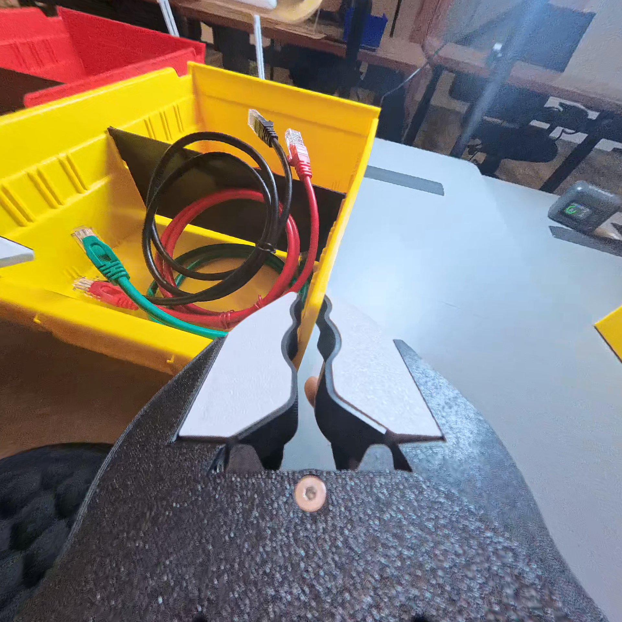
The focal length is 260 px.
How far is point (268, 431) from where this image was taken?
0.222 feet

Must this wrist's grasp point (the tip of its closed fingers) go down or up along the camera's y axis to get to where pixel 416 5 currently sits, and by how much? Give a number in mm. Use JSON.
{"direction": "up", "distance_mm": 2127}

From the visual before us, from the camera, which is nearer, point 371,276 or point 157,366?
point 157,366

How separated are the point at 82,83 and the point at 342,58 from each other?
1621 mm

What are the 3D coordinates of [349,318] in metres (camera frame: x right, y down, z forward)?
(0.016, 0.003, 0.105)

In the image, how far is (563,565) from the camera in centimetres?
4.4

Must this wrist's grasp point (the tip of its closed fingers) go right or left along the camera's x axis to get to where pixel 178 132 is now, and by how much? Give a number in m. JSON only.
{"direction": "left", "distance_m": 0.136}

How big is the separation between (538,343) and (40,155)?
43.8 cm

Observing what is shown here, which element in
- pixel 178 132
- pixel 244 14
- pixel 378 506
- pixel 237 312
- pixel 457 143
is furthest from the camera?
pixel 244 14

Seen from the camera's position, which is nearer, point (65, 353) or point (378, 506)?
point (378, 506)

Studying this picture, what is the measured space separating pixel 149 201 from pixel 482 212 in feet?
1.50

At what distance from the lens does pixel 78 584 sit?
0.131 feet

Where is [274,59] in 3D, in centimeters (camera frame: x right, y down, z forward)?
(-19.2, -132.5, 137.3)

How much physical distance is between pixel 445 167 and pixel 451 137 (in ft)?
10.31

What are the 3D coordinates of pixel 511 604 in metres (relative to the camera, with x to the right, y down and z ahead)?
(0.029, 0.042, 0.038)

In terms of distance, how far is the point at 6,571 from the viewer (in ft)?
0.35

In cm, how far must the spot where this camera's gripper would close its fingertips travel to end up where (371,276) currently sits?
15.8

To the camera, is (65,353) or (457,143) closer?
(65,353)

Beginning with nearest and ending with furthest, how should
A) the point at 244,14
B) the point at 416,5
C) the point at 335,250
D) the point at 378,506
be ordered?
the point at 378,506, the point at 335,250, the point at 244,14, the point at 416,5

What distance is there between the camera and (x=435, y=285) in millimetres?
292

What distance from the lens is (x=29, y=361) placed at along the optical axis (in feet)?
0.58

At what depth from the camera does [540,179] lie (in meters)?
2.43

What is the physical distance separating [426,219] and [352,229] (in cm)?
12.4

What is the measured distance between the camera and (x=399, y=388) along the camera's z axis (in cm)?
7.6

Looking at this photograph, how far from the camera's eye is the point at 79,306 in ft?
0.45

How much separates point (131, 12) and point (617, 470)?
2221 mm

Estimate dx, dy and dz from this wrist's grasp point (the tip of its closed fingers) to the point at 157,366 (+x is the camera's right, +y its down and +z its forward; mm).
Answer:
(-88, 40, 6)
